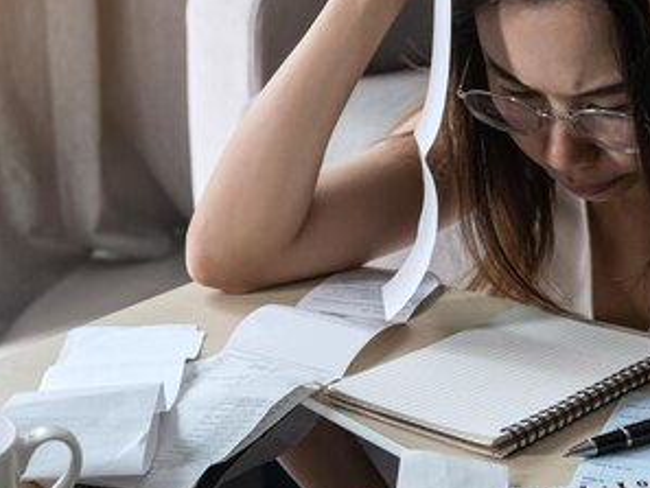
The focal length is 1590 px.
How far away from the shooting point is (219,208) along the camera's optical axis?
125 cm

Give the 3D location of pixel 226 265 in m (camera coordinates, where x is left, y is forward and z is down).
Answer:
(0.07, 1.21, 0.02)

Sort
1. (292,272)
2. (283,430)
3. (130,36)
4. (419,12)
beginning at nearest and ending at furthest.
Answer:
(283,430), (292,272), (419,12), (130,36)

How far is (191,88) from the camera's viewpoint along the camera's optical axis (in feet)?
7.23

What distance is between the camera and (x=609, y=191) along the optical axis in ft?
3.85

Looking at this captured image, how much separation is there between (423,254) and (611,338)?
0.47ft

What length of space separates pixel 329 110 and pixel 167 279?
1.51 meters

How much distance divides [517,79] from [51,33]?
5.48 ft

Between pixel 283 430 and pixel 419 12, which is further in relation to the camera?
pixel 419 12

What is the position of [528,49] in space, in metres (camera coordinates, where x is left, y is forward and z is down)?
(-0.14, 1.09, -0.13)

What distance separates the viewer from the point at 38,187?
273 cm

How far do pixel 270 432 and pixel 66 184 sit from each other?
1.84 meters

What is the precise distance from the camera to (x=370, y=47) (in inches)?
49.6

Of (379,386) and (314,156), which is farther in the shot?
(314,156)

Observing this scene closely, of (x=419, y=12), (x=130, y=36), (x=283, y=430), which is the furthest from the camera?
(x=130, y=36)

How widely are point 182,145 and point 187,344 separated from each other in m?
1.79

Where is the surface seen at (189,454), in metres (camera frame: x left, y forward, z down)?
(0.08, 0.94, 0.12)

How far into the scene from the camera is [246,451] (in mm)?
945

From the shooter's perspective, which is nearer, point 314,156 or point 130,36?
point 314,156

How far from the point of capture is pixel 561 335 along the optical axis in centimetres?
109

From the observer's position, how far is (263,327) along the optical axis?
1.12 m

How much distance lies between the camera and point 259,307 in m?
1.18

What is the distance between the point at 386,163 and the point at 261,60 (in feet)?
2.58
